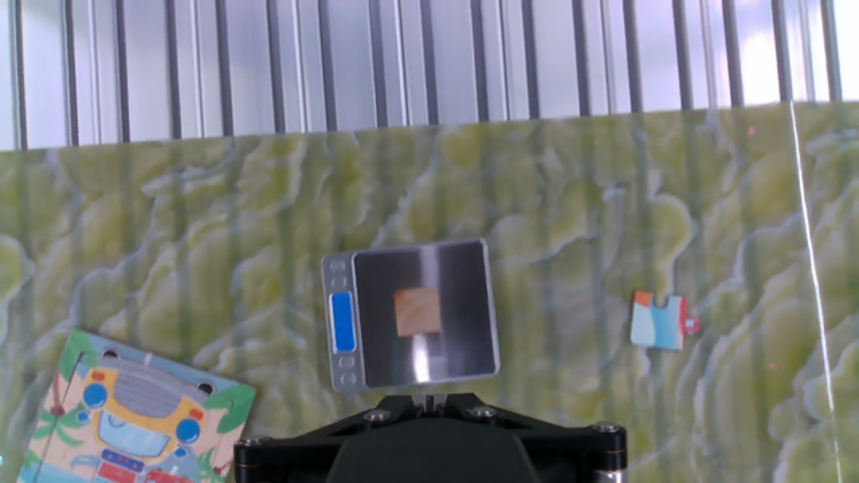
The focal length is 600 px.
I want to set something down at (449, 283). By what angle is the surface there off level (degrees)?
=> 1 deg
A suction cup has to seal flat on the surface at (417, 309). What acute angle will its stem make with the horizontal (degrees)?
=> 88 deg
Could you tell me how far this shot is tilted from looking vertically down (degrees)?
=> 3 deg
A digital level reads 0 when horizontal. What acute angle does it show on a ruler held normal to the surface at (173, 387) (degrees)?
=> 88 deg
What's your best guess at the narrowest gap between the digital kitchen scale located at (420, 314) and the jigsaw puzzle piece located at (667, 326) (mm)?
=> 107 millimetres
